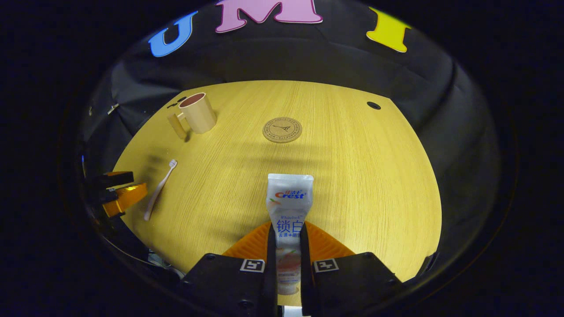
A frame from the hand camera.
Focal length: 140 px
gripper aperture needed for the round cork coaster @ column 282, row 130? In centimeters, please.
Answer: 9.2cm
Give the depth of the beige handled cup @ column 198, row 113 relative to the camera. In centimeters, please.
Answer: 28.3cm
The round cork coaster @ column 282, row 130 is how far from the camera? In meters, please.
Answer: 0.325m
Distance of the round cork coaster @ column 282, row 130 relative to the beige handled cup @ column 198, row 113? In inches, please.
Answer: 8.4in
